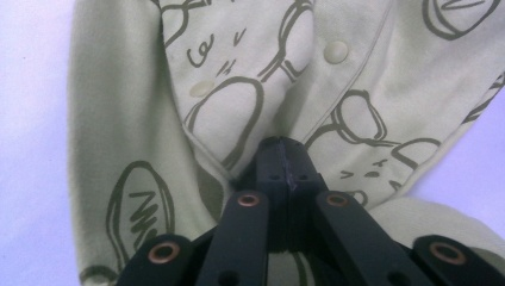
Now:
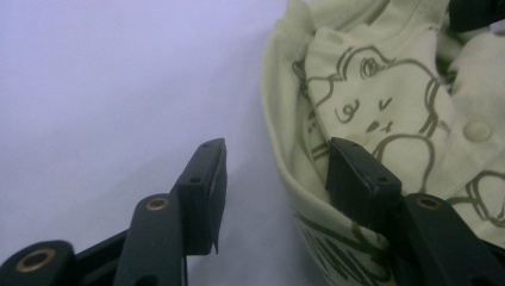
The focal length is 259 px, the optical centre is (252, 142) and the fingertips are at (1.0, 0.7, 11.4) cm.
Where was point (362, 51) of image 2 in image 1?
out of view
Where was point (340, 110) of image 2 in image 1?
[194, 50]
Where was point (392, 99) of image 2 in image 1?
[246, 30]
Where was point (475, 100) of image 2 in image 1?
[329, 17]
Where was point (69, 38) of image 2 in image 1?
out of view
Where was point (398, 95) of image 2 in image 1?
[251, 24]
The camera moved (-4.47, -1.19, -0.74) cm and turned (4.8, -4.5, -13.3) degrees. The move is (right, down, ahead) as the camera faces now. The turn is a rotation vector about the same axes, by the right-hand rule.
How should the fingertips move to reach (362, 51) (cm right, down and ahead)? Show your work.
Same point in image 1: out of view, so can't triangulate
Depth: about 12.5 cm
Right of the camera = (x - centre x) * depth / focal length = (362 - 252) * 12.5 / 259 = 5.3 cm
Down from the camera = (y - centre y) * depth / focal length = (51 - 142) * 12.5 / 259 = -4.4 cm
Offset = (right, down, depth) - fingertips = (5.3, -4.4, 12.5) - (1.0, 0.7, 11.4) = (4.3, -5.1, 1.1) cm
Between the fingers? no
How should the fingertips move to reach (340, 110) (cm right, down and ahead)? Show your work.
Same point in image 1: (194, 50)
Lens distortion: small
Without the rotation = (194, 50) rotated by (-4.8, 4.5, 13.3) degrees = (235, 66)
Shift in x = 235 - 340 = -105 px
Pixels from centre = 235 - 252 = -17 px
Depth = (focal length * move right - pixels from centre * move ahead) / shift = (259 * (-4.47) - (-17) * (-0.74)) / (-105) = (-1157.73 - 12.58) / (-105) = -1170.31 / (-105) = 11.1 cm
Right of the camera = (x - centre x) * depth / focal length = (340 - 252) * 11.1 / 259 = 3.8 cm
Down from the camera = (y - centre y) * depth / focal length = (110 - 142) * 11.1 / 259 = -1.4 cm
Offset = (right, down, depth) - fingertips = (3.8, -1.4, 11.1) - (1.0, 0.7, 11.4) = (2.8, -2.1, -0.3) cm
Between the fingers? no
